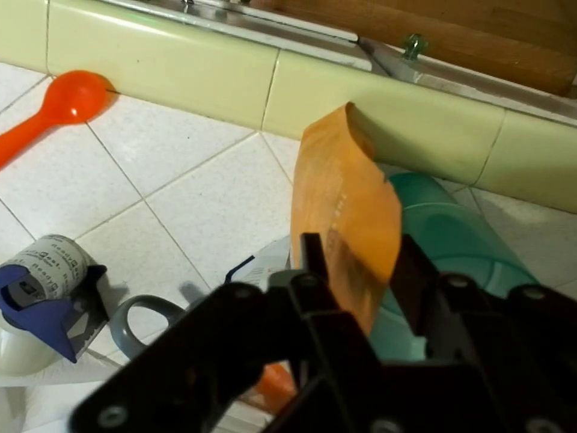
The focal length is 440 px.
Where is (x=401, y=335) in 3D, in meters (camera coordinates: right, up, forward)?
(0.058, -0.061, 0.227)

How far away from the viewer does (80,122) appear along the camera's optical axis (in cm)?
31.7

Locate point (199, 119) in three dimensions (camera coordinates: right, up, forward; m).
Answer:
(-0.063, 0.069, 0.312)

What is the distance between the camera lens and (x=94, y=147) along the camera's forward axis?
32.8 centimetres

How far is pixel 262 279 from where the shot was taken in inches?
13.29

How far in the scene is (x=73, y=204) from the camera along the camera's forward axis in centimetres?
35.0

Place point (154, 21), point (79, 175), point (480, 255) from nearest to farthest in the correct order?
point (480, 255) → point (154, 21) → point (79, 175)

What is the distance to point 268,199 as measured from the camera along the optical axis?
0.333m

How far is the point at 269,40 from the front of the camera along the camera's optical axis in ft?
0.991

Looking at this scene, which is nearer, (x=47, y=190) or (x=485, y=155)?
(x=485, y=155)

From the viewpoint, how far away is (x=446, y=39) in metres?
1.111

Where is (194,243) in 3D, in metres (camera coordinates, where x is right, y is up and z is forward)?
(-0.076, -0.022, 0.354)

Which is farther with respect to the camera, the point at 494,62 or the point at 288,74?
the point at 494,62

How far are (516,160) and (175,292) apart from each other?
28.2 cm

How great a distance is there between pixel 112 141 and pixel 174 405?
0.921 feet

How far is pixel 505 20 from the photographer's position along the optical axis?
108.3cm

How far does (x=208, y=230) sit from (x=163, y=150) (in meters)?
0.072

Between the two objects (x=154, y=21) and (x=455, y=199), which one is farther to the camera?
(x=455, y=199)

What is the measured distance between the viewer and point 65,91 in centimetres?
29.9

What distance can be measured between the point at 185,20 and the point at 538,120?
0.797 ft

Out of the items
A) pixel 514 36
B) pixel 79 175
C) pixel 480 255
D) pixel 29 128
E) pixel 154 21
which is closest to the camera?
pixel 480 255

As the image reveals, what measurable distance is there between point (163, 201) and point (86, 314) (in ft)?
0.392

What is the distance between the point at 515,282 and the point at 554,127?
0.523ft
